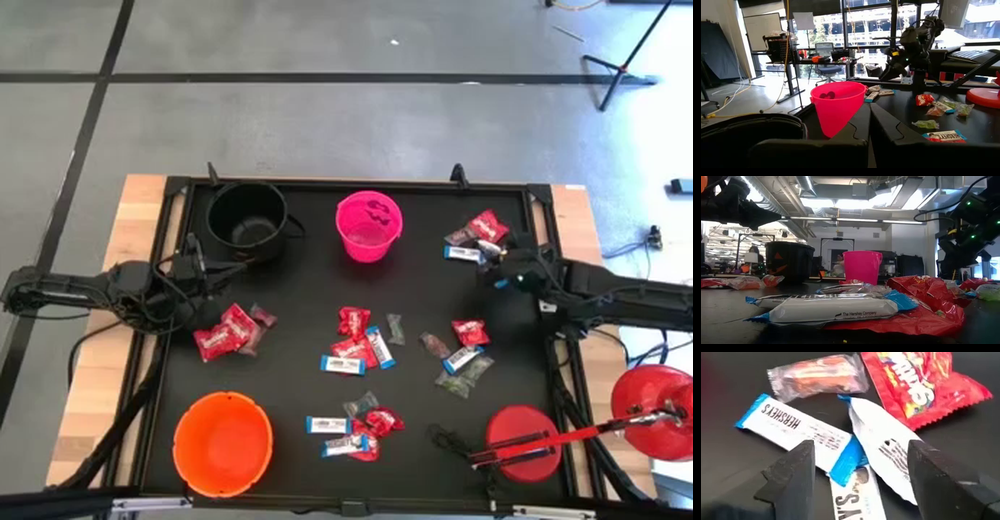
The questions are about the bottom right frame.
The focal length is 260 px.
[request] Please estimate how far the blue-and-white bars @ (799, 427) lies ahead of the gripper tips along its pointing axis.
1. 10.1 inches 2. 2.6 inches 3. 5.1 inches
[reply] 2
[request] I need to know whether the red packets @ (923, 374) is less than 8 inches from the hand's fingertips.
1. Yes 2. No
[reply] 1
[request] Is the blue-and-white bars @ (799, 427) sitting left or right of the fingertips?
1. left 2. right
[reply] 1
